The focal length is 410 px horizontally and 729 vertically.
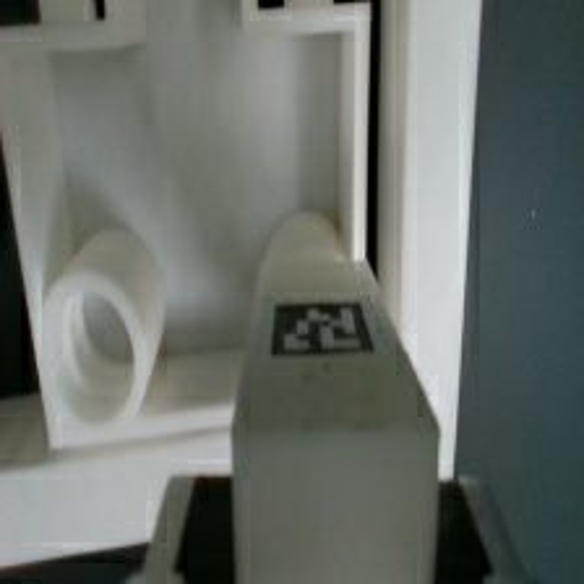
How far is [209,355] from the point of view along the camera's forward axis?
158mm

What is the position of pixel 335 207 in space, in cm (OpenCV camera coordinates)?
(1.4, -1.7, 15.2)

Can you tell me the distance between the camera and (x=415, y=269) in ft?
0.43

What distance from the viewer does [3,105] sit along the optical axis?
0.393 feet

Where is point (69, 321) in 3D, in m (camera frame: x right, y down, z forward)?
(-0.074, 0.006, 0.134)

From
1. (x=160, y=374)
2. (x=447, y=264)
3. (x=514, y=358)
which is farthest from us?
(x=514, y=358)

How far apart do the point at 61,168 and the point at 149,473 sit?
6.4 centimetres

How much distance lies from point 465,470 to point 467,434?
0.01 m

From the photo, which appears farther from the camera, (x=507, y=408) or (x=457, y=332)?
(x=507, y=408)

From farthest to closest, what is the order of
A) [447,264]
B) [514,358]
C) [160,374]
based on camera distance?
1. [514,358]
2. [160,374]
3. [447,264]

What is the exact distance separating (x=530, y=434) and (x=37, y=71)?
203 millimetres

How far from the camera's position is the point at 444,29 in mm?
117

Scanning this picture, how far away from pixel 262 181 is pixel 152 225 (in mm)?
40

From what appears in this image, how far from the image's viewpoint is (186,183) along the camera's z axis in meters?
0.15

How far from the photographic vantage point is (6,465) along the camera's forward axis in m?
0.14

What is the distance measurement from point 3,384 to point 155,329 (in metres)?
0.07

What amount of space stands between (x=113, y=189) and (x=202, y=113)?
1.36 inches

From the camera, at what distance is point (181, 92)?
141mm

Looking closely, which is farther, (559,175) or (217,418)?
(559,175)

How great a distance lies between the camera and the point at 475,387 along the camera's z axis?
174 mm

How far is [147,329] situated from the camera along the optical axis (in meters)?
0.13

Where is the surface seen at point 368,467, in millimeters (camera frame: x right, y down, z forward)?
(11, 16, 65)

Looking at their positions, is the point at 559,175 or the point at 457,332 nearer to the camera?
the point at 457,332
